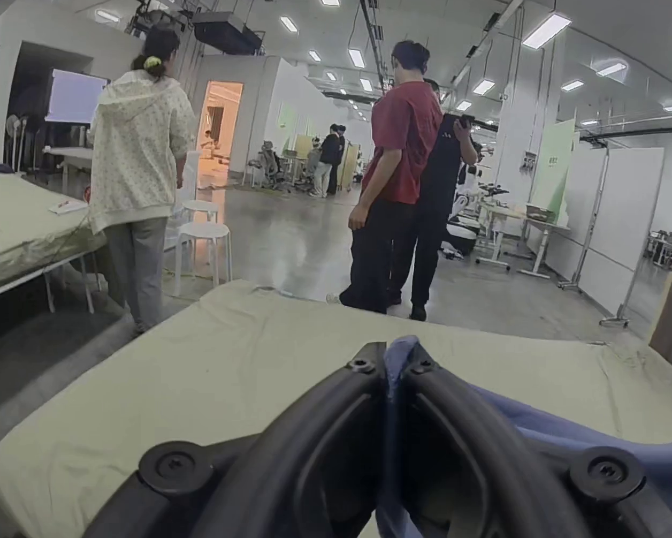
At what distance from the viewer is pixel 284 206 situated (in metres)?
5.341

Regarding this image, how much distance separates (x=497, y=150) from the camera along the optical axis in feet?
17.420

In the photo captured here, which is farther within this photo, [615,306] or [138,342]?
[615,306]

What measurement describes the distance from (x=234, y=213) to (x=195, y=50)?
512.0 centimetres

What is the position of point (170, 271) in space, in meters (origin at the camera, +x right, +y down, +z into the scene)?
(-1.314, 0.061, 2.235)

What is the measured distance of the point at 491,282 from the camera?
121.16 inches

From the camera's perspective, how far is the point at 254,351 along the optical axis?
84.7cm

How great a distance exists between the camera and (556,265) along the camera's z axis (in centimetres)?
345.8

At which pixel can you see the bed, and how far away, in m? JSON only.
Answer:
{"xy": [268, 382], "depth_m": 0.740}

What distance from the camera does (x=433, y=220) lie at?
1977 millimetres

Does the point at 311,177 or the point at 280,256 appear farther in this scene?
the point at 311,177

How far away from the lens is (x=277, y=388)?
2.372ft

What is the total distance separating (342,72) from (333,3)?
3.796 metres

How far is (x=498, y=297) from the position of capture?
269.4cm

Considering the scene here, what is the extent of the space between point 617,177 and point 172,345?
3.892 metres

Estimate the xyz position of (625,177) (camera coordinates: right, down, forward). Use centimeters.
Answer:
(297.3, -82.8, 204.7)

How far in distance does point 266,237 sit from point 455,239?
2415 mm

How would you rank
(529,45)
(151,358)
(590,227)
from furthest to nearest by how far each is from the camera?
(529,45) → (590,227) → (151,358)
